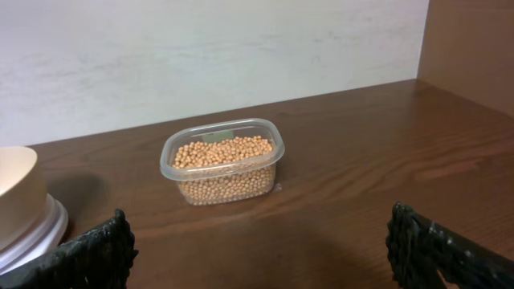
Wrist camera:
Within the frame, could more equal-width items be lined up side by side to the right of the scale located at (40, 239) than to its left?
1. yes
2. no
1.
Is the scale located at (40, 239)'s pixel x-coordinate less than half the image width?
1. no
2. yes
2.
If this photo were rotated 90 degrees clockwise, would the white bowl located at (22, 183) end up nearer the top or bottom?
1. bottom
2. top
2.
